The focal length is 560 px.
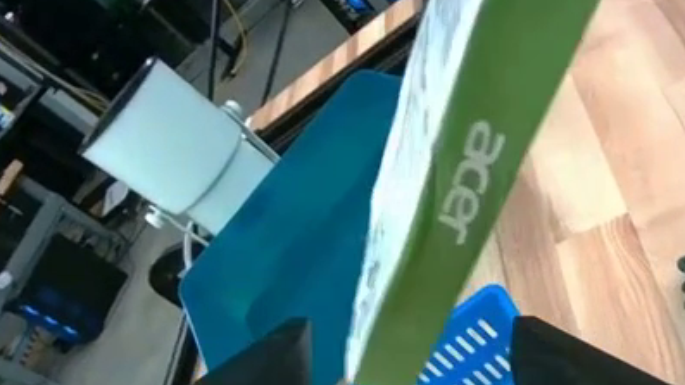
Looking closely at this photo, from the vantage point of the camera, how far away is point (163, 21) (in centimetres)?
451.2

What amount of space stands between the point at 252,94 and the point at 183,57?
4.247ft

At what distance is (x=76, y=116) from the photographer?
14.368 feet

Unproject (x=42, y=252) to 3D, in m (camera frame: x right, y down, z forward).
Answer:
(-1.695, 0.347, 3.196)

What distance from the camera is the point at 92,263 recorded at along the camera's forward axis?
10.953 feet

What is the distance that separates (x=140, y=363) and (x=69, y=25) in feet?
10.495

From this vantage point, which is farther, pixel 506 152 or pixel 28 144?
pixel 28 144

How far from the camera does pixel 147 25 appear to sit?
15.279ft

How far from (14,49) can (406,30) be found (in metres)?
4.777

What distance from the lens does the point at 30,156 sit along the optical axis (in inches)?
153.88

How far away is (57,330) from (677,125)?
11.121 ft

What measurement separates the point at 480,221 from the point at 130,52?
5.105 m

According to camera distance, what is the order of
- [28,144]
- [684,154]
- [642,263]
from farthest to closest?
[28,144]
[684,154]
[642,263]

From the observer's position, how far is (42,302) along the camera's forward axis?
3035 mm

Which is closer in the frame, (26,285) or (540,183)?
(540,183)

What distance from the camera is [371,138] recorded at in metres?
0.527

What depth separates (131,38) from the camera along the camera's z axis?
470.6 cm

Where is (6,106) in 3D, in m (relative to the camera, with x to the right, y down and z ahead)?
(-2.185, -0.552, 3.768)

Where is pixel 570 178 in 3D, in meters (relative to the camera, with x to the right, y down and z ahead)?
(0.144, -0.008, 0.350)

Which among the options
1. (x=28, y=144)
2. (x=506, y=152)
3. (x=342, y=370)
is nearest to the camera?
(x=506, y=152)

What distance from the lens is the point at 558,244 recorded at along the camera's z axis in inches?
12.77

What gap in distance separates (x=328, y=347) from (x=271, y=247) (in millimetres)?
165

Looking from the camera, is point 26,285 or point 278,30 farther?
point 278,30
